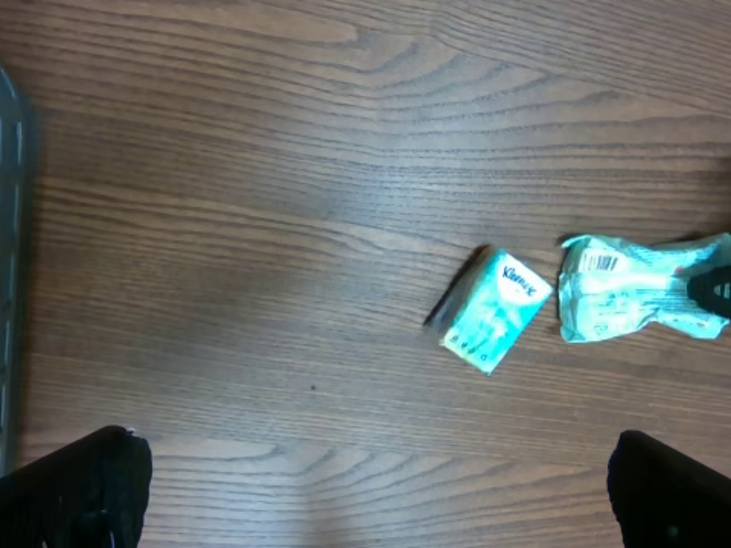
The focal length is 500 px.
Operator: What's the small teal packet at (497,297)'s width?
Robot: 7.3 centimetres.
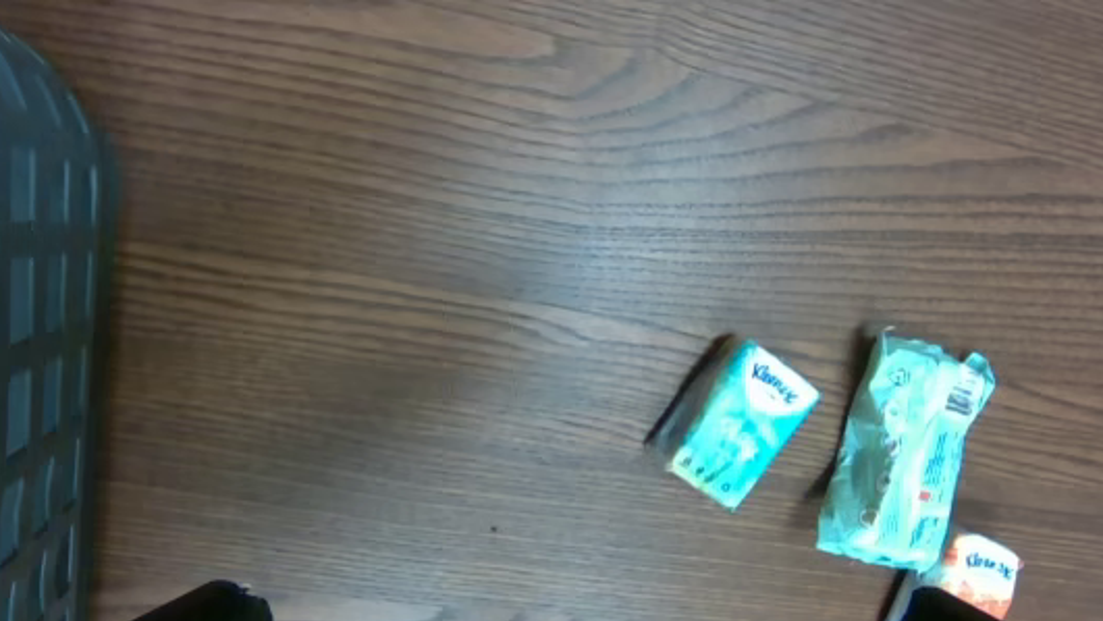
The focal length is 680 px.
Operator: What's the teal packet at (923,393)'s width?
Robot: 6.1 centimetres.
